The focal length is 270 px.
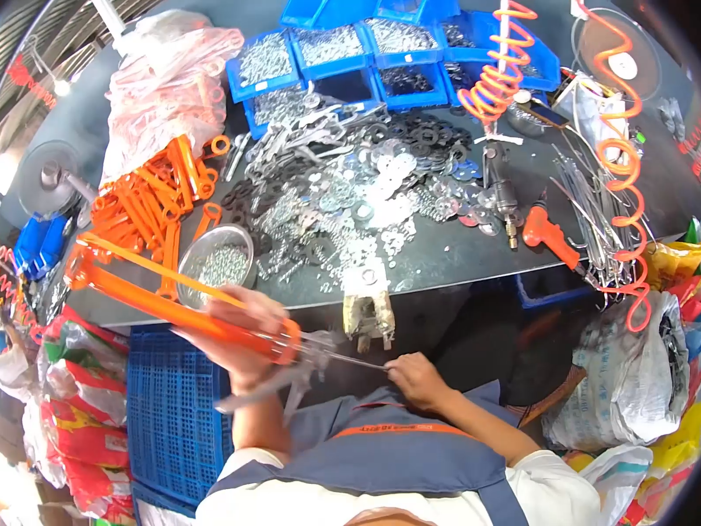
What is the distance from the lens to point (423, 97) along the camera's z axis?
70.0 centimetres

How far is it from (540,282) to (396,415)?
67.5 centimetres

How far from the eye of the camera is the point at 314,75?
0.610 metres

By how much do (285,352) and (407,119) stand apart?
0.710 metres

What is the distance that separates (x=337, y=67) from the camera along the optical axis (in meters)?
0.596

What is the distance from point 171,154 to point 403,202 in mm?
674

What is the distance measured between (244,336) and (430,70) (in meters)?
0.878

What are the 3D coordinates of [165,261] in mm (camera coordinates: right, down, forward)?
(-450, -8, 549)

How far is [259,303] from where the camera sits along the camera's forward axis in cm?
25.0

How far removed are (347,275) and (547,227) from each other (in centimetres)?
42.0

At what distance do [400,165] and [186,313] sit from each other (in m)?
0.503

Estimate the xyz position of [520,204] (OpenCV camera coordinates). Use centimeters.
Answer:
(37.1, -12.8, 49.0)

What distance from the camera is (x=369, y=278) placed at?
47.9cm

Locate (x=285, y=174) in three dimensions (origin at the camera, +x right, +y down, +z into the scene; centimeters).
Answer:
(-16.0, -22.3, 63.4)

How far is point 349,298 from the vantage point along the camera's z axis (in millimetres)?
444

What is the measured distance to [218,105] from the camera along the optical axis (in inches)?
26.93

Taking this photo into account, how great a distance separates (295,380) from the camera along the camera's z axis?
12.61 inches

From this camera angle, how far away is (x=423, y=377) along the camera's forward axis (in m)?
0.391
